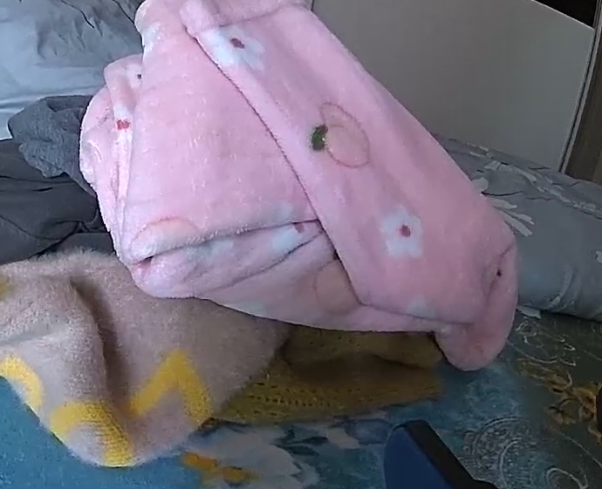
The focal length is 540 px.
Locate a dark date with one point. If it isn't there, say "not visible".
not visible

